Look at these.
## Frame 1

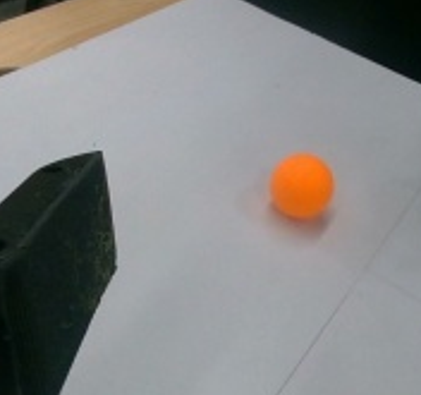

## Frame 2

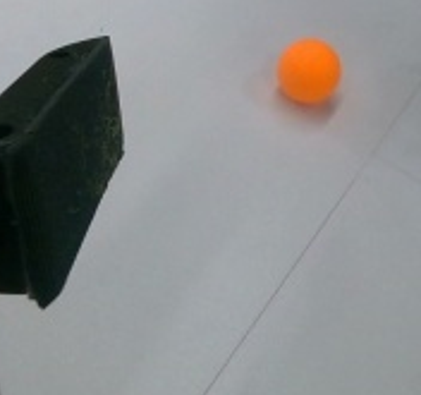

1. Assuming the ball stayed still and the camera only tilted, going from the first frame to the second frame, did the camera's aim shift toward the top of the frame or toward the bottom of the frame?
toward the bottom of the frame
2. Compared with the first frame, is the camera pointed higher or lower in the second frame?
lower
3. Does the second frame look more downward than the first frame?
yes
